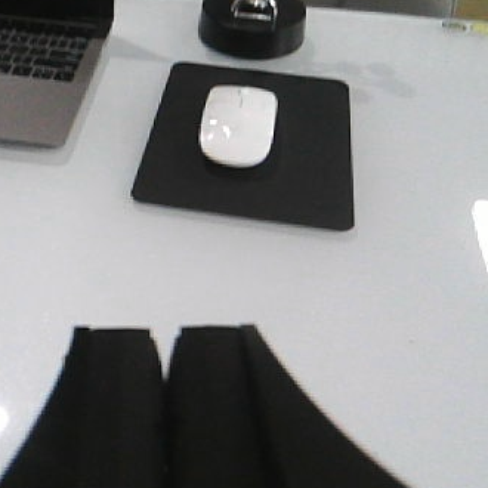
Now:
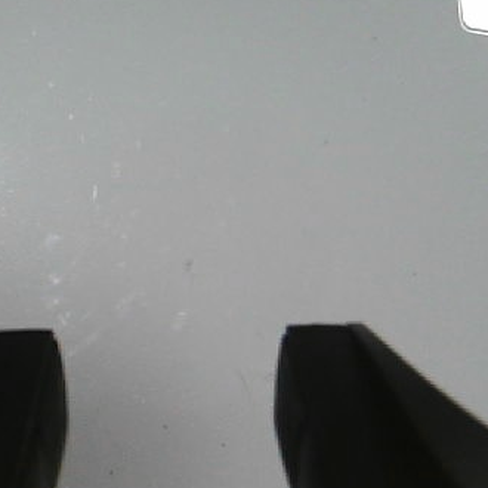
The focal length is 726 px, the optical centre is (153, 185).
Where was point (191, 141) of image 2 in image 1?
[247, 252]
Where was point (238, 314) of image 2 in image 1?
hidden
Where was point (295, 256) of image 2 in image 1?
[355, 345]
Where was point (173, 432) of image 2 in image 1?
out of view
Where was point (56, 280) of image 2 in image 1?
hidden
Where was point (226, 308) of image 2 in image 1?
hidden
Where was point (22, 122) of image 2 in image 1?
[92, 237]
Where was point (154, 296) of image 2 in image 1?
hidden
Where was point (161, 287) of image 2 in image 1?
hidden
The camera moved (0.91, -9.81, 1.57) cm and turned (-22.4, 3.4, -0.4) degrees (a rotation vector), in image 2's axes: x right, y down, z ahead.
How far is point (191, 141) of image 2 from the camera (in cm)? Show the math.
In image 1: (247, 252)
Lens distortion: small
Corrected for the turn = (247, 252) rotated by (22.4, -3.4, 0.4) degrees = (206, -38)
Parallax in y = -38 − 141 = -179 px
Pixels from centre = -38 − 185 = -223 px
Depth = (focal length × move down − pixels from centre × move ahead) / parallax = (726 × (-9.81) − (-223) × 1.57) / (-179) = (-7122.06 − (-350.11)) / (-179) = -6771.95 / (-179) = 37.8 cm
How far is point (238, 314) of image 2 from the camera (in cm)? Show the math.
In image 1: hidden, so can't triangulate
Estimated depth ≈ 33.3 cm
